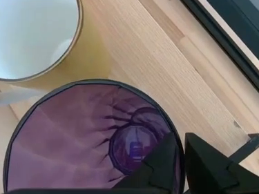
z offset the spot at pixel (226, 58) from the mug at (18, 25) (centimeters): 23.5
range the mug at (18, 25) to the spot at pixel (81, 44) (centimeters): 4.8
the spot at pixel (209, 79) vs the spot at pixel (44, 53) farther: spot at pixel (209, 79)
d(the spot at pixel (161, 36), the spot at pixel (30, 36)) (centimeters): 15.9
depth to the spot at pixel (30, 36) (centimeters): 17.8
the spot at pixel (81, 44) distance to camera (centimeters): 18.2
